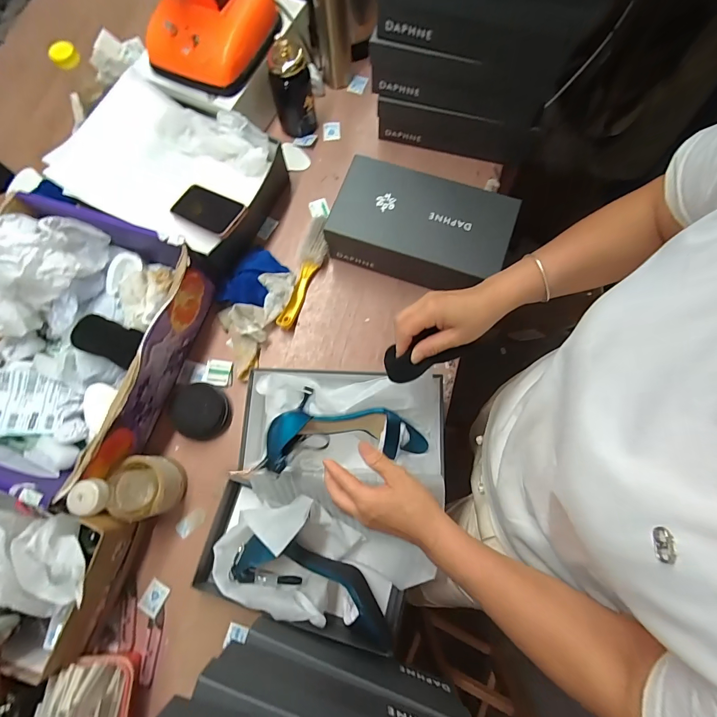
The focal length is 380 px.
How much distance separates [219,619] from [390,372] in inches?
18.61

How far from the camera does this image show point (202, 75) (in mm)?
676

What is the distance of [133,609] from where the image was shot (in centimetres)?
58.0

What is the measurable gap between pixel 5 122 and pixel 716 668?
4.466 ft

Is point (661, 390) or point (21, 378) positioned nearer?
point (661, 390)

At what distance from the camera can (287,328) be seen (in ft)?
2.257

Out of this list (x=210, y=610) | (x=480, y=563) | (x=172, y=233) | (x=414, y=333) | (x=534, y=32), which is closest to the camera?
(x=480, y=563)

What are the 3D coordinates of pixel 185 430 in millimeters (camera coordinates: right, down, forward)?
(-281, 117, 616)

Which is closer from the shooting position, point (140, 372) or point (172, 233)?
point (140, 372)

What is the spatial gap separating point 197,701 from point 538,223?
1200 mm

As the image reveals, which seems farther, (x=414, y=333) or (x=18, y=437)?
(x=18, y=437)

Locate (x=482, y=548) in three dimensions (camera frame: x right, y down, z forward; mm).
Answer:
(122, 186, 372)

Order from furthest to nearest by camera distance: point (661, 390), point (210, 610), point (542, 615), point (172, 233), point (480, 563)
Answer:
1. point (172, 233)
2. point (210, 610)
3. point (480, 563)
4. point (542, 615)
5. point (661, 390)

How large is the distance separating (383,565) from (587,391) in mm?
420

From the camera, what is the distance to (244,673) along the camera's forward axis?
424mm

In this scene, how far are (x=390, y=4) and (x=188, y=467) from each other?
78.5cm

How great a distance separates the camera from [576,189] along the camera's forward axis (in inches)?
38.70

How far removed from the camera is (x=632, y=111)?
768 millimetres

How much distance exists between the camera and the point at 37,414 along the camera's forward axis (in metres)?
0.621

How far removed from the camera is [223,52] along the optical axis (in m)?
0.654

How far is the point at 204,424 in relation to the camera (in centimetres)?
62.9

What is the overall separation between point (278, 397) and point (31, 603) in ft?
1.282

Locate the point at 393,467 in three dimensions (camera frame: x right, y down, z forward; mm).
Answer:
(39, 120, 421)
